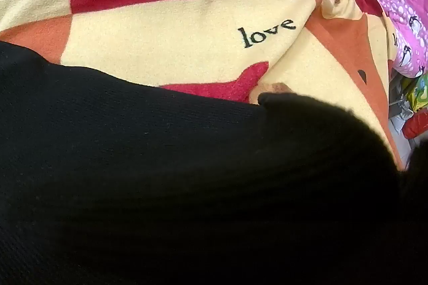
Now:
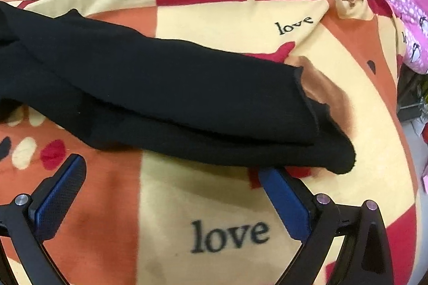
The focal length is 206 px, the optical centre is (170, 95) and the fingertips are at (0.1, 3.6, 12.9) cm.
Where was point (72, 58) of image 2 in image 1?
out of view
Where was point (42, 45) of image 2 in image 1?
out of view
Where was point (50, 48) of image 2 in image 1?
out of view
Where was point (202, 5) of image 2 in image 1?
[134, 7]
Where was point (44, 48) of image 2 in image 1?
out of view
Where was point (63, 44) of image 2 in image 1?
out of view
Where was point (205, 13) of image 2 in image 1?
[135, 18]
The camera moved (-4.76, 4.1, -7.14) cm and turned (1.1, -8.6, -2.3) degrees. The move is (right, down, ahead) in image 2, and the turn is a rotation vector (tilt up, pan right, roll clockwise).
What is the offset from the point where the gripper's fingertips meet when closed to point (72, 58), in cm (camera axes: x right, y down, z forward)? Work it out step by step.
In image 1: out of view, so can't triangulate
Estimated depth ≈ 17.5 cm
Right of the camera ≈ -9.3 cm
Down from the camera ≈ -3.5 cm
From the fingertips = (right, down, depth) - fingertips = (-9.3, -3.5, 17.5) - (0.1, 3.6, 12.9) = (-9.4, -7.1, 4.6) cm
Between the fingers? no
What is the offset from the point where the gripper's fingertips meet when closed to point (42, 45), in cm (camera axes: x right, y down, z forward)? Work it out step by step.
In image 1: out of view, so can't triangulate
Estimated depth ≈ 18.7 cm
Right of the camera ≈ -14.0 cm
Down from the camera ≈ -5.4 cm
From the fingertips = (right, down, depth) - fingertips = (-14.0, -5.4, 18.7) - (0.1, 3.6, 12.9) = (-14.1, -9.0, 5.8) cm
Between the fingers? no
